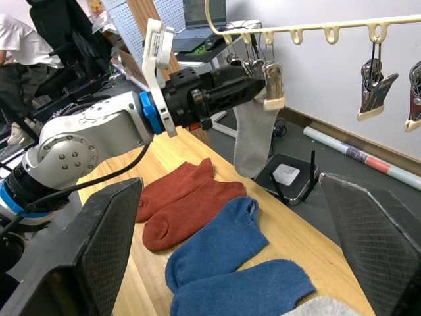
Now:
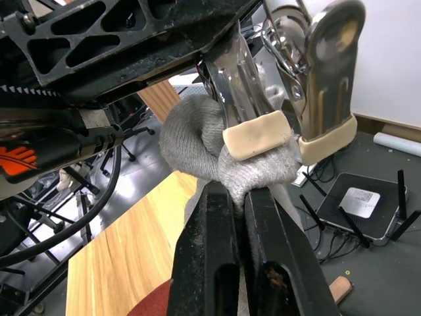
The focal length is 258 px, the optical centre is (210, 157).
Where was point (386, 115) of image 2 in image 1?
[314, 114]
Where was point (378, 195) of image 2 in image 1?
[298, 170]
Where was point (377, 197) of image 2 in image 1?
[298, 172]
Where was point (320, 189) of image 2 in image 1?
hidden
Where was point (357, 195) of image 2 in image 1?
[285, 169]
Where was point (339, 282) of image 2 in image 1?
hidden
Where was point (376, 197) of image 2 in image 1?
[297, 171]
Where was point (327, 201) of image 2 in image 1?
[263, 172]
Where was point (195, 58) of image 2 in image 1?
moved
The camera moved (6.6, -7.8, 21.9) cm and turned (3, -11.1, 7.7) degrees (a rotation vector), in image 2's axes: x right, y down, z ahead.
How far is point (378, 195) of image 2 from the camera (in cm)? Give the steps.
Match in image 1: (298, 170)
Lens distortion: small
Without the rotation = (298, 170) rotated by (-3, 11.1, -7.7) degrees = (361, 169)
Parallax in y = 169 − 195 = -26 px
Pixels from centre = 169 − 157 = 12 px
Depth = (focal length × move down − pixels from centre × move ahead) / parallax = (258 × (-7.8) − 12 × 21.9) / (-26) = (-2012.4 − 262.8) / (-26) = -2275.2 / (-26) = 87.5 cm
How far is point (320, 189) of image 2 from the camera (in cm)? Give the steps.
Match in image 1: hidden, so can't triangulate
Depth by eye ≈ 102.3 cm
